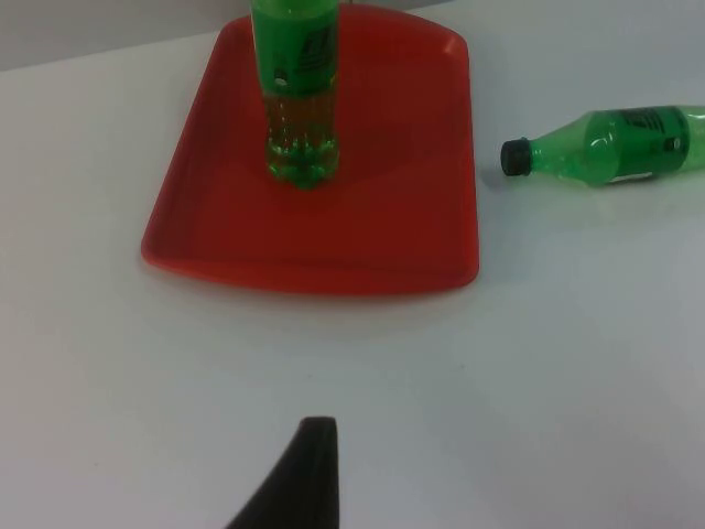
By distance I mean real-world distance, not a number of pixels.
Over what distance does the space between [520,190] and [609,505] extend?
273 mm

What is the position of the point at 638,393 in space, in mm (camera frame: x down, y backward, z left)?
(78, -453, -187)

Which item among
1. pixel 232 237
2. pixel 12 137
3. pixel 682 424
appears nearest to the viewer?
pixel 682 424

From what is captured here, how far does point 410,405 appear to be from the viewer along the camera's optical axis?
1.450 feet

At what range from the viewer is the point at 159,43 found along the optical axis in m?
0.709

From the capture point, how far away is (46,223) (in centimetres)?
53.8

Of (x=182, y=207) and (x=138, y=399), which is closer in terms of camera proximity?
(x=138, y=399)

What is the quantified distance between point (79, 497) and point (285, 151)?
29.2 centimetres

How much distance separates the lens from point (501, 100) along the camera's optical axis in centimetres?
66.2

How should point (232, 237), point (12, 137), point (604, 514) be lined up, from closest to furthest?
point (604, 514)
point (232, 237)
point (12, 137)

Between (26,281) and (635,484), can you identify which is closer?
(635,484)

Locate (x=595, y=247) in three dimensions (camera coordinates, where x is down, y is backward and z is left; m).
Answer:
(-0.024, -0.538, -0.189)

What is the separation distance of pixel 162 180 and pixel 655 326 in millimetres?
406

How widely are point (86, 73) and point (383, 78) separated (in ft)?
0.962

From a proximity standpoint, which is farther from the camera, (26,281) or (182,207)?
(182,207)

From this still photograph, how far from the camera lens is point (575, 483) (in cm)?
41.1

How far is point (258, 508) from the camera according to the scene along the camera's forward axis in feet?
0.283

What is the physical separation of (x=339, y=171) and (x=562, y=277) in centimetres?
20.5

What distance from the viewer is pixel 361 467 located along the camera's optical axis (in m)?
0.414

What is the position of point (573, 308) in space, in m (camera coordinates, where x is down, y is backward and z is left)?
(0.023, -0.498, -0.159)

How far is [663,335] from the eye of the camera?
1.587 feet

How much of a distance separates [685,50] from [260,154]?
0.478 meters

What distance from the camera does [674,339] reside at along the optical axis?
1.581 feet
